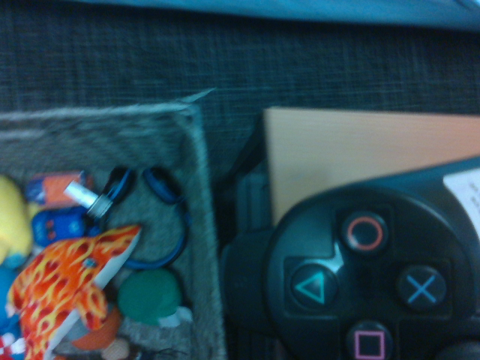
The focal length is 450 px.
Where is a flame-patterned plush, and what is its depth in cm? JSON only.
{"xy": [57, 292], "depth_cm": 58.5}
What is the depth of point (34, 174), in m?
0.65
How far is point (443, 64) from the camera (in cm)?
91.0
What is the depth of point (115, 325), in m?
0.64
